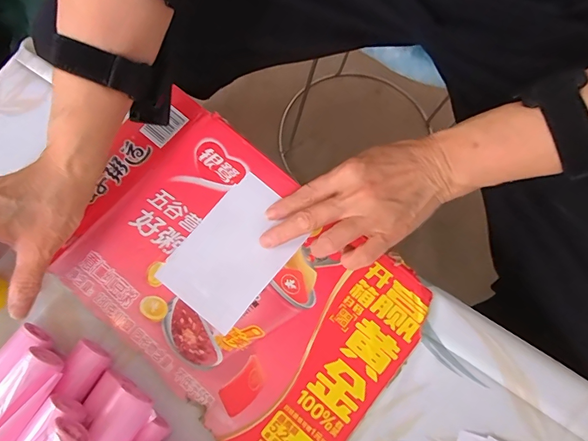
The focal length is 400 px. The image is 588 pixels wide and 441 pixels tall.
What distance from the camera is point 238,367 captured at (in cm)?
31.5

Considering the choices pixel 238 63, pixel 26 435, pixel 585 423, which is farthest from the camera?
pixel 238 63

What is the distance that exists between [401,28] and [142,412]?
41.1 cm

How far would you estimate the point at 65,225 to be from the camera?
10.88 inches

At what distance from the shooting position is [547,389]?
346 mm

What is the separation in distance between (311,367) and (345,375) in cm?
2.8

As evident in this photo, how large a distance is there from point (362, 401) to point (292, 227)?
0.150 meters

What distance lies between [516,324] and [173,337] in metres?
0.383

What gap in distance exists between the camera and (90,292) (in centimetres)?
31.4

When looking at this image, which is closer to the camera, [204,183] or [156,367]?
[156,367]

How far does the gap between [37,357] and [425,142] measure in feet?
1.092

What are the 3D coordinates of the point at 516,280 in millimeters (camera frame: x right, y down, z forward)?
(233, 65, 447)

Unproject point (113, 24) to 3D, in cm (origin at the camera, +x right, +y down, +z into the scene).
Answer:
(-11.6, -12.5, 25.0)

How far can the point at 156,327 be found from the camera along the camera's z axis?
12.39 inches

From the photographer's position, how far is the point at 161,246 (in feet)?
1.101

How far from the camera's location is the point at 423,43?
1.363 feet

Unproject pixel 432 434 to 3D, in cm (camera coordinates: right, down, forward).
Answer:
(10.9, 17.1, 32.5)

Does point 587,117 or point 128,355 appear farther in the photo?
point 128,355

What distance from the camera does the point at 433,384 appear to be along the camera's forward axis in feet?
1.095

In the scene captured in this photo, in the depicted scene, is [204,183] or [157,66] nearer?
[157,66]

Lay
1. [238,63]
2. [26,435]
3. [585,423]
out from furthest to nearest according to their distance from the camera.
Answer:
[238,63] > [585,423] > [26,435]

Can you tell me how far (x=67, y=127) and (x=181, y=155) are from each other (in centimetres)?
11.3

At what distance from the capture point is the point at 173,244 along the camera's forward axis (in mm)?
337
